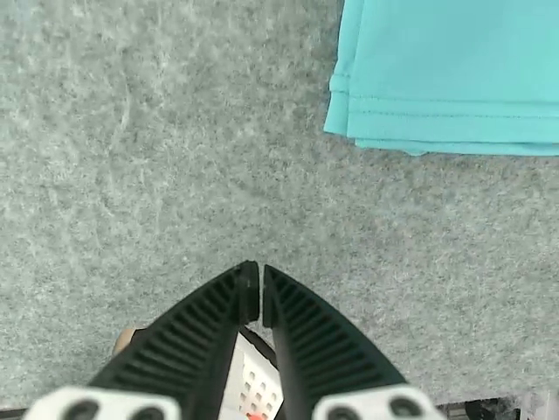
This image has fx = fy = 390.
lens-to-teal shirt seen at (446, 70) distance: 174 millimetres
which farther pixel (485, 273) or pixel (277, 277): pixel (485, 273)
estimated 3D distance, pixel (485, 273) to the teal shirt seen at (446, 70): 134 millimetres
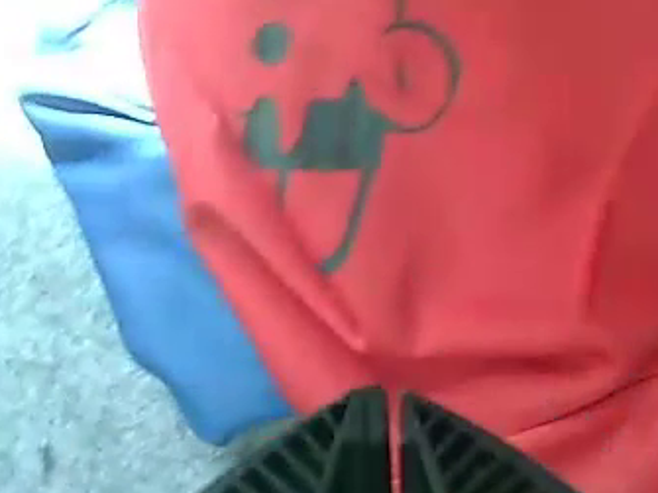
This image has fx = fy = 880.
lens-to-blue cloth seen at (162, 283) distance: 247 millimetres
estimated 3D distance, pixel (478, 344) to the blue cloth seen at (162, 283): 89 millimetres
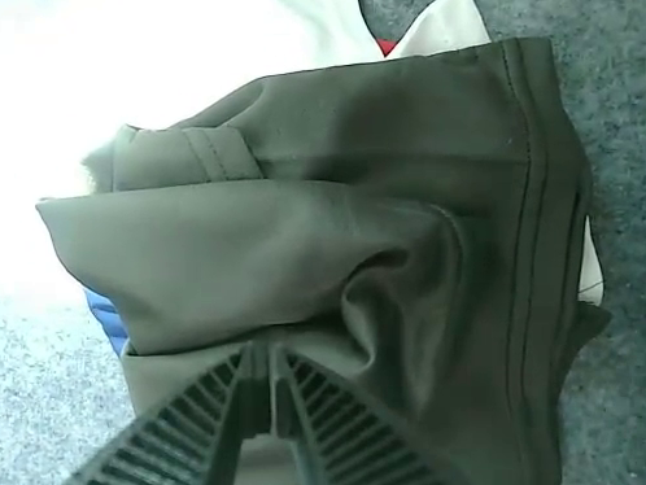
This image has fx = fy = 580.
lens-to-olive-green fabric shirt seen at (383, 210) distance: 194 millimetres
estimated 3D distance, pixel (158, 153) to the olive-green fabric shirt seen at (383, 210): 78 millimetres
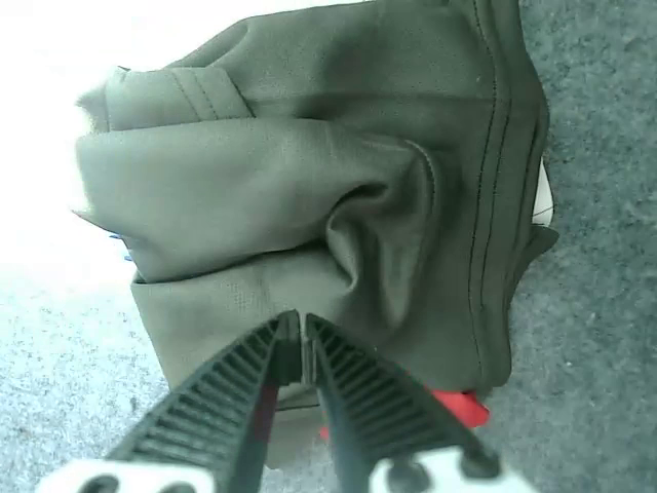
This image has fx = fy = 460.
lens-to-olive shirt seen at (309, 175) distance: 161 millimetres
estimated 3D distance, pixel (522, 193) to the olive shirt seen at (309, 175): 98 millimetres
